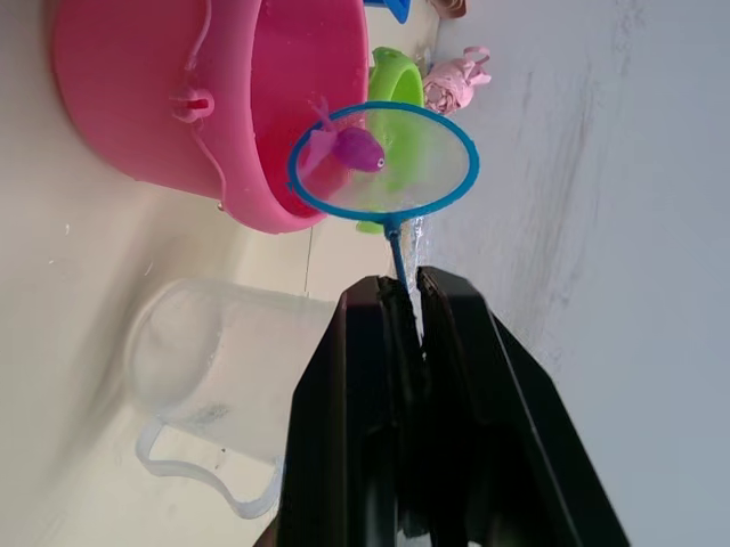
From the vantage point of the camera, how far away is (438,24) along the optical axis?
65.6 centimetres

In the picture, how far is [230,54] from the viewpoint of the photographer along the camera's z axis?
0.405 ft

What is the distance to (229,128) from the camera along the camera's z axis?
0.438ft

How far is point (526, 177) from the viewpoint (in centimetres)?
65.4

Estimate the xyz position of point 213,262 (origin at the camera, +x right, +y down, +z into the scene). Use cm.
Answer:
(-9.2, -0.4, 27.3)

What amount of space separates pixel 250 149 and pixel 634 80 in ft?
2.12

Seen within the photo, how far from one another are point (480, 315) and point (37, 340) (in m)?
0.19

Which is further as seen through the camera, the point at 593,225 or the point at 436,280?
the point at 593,225

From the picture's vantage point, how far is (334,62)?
0.20m

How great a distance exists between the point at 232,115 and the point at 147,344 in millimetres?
147

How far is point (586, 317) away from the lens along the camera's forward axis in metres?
0.63

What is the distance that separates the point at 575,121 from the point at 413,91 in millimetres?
417

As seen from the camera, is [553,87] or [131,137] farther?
[553,87]

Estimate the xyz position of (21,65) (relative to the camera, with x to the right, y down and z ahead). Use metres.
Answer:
(-0.116, -0.069, 0.148)

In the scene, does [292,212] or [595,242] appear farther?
[595,242]

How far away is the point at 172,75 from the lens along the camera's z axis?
13.0cm

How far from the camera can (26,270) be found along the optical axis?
172 millimetres
